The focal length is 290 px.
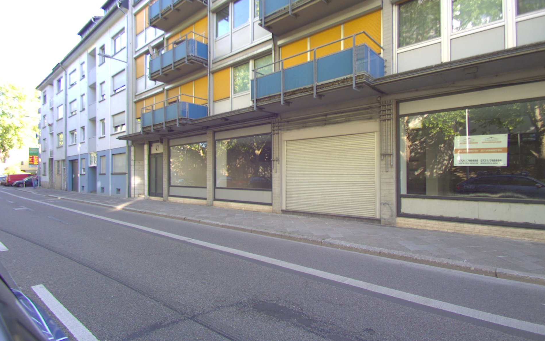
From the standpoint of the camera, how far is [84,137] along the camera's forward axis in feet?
84.8

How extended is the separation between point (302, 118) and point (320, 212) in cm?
313

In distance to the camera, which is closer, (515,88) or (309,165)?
(515,88)

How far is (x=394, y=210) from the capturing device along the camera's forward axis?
7859 mm

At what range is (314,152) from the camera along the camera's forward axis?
960 cm

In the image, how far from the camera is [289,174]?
10.3 meters

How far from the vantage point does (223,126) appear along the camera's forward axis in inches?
484

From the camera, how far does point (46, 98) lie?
3434cm

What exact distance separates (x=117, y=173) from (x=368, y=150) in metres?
18.2

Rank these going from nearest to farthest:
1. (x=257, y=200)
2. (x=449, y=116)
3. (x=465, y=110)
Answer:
(x=465, y=110) → (x=449, y=116) → (x=257, y=200)

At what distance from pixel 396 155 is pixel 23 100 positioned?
99.2m

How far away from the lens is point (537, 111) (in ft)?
24.6

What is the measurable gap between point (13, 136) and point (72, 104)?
64645 mm

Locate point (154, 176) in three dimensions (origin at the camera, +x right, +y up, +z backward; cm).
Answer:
(-686, -35, -1663)

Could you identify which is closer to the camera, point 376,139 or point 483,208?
point 483,208

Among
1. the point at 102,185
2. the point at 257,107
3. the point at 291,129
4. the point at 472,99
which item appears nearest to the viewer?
the point at 472,99

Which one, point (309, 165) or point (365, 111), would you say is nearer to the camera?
point (365, 111)

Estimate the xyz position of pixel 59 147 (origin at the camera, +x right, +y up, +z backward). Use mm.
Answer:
(-22967, 2418, -30587)

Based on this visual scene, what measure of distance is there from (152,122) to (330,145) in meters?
8.99

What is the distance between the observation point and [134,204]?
50.1ft

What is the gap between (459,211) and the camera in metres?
7.01

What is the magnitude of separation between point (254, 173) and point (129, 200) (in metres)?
8.35

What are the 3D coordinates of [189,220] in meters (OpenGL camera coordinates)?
(-2.92, -1.68, -10.05)
